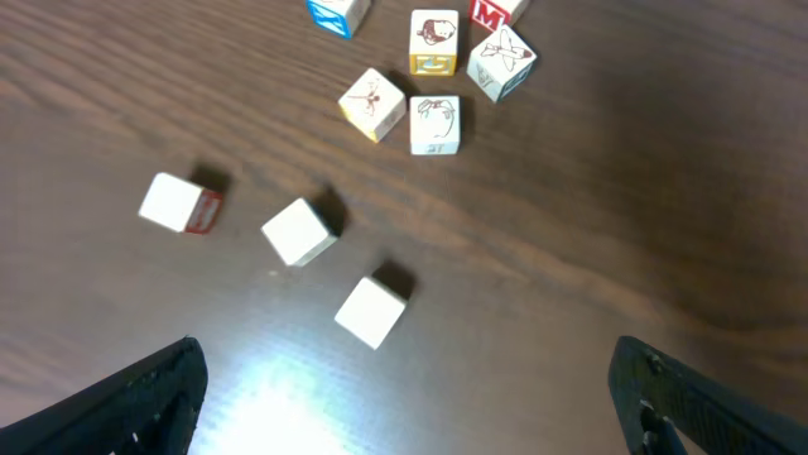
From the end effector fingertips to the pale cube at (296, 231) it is 17 centimeters.
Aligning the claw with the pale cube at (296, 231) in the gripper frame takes 6 centimeters left and 4 centimeters down.
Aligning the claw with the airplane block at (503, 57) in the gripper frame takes 6 centimeters right and 6 centimeters up.
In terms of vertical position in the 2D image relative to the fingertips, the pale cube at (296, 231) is further up.
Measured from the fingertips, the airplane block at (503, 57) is 22 centimeters away.
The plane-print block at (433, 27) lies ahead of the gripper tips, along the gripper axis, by 22 centimeters.
